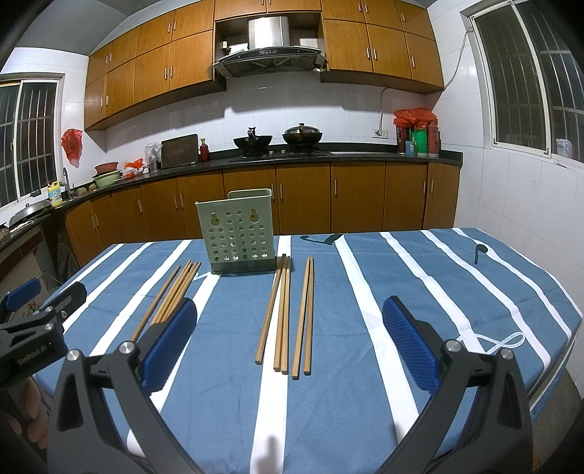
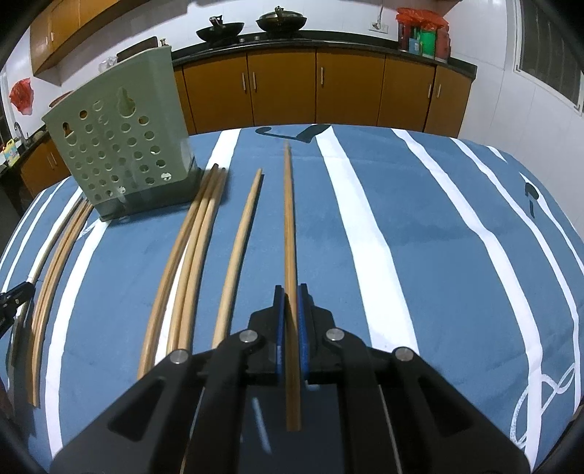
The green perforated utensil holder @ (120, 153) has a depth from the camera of 138 millimetres.
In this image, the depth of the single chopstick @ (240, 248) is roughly 151 millimetres.
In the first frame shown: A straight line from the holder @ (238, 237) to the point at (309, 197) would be 1211 millimetres long.
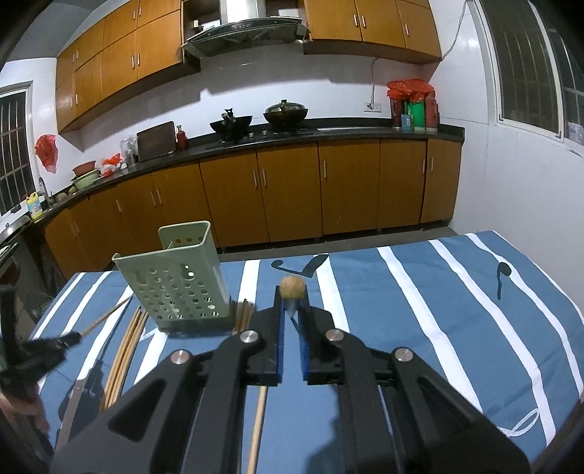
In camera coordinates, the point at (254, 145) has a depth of 1240 millimetres.
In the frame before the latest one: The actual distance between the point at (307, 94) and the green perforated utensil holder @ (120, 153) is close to 1239 millimetres.
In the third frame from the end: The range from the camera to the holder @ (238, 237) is 385 millimetres.
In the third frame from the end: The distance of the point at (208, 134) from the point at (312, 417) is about 2195 millimetres.
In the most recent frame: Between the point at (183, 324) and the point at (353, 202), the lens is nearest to the point at (183, 324).
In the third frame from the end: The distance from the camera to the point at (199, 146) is 1889 millimetres.
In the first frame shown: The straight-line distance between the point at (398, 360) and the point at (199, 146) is 2197 millimetres.
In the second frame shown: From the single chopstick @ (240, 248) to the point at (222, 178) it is 94 millimetres.
